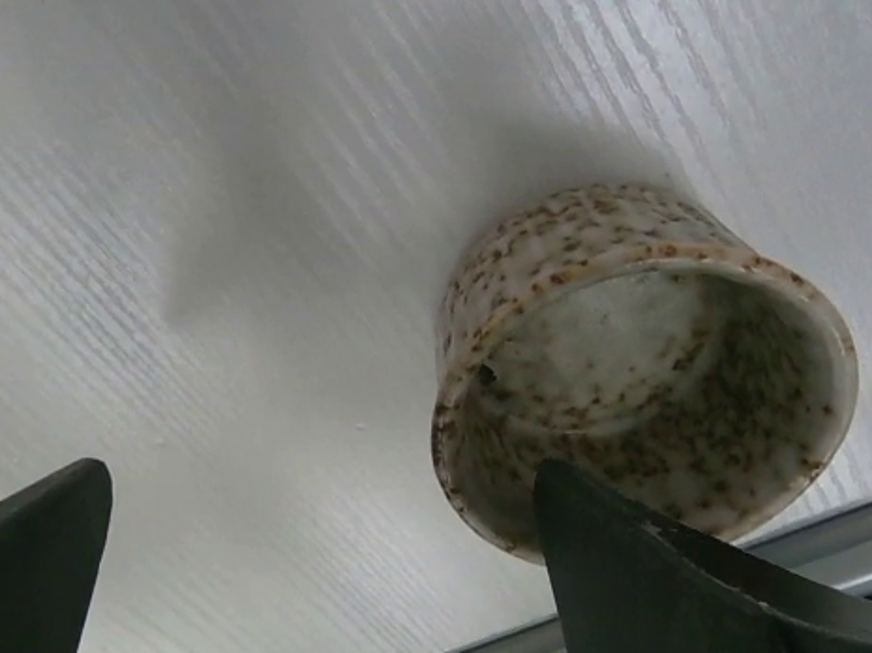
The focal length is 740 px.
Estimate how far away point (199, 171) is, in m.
0.14
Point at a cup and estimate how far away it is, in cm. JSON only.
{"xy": [621, 340], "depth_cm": 15.8}
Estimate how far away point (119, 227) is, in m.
0.15
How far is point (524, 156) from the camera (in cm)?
14.0
